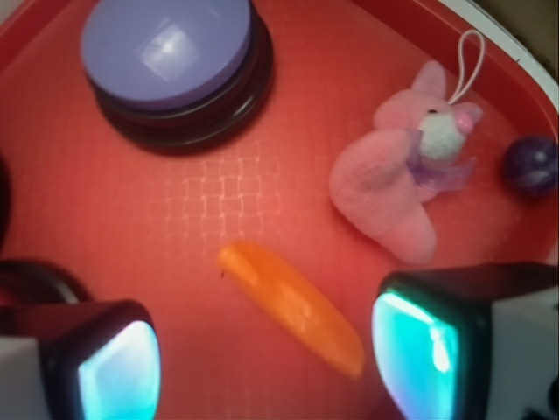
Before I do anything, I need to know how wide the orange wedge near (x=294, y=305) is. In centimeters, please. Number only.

2.0

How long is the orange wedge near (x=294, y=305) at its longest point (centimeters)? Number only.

5.9

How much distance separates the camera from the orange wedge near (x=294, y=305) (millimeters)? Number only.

101

